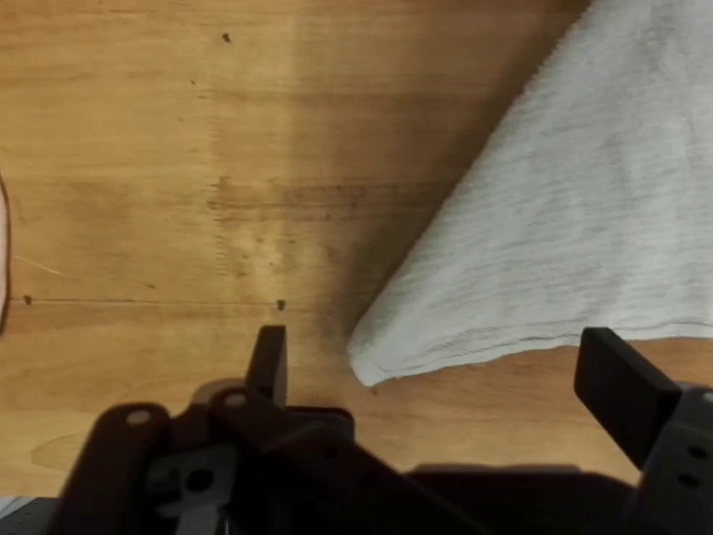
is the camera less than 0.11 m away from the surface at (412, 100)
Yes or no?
No
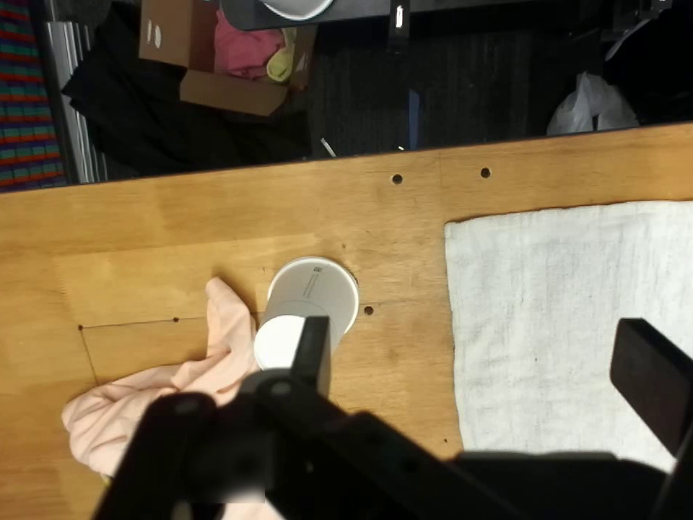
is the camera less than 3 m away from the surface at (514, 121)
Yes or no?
Yes
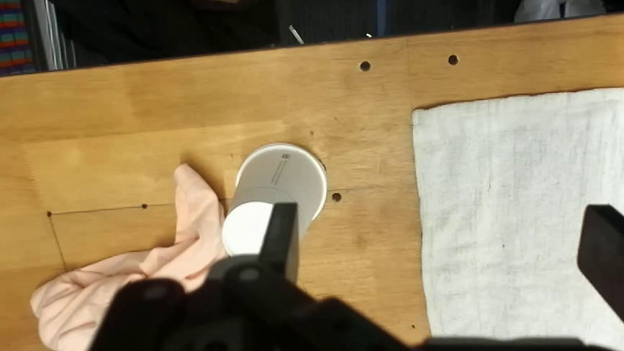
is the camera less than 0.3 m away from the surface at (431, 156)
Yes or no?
No
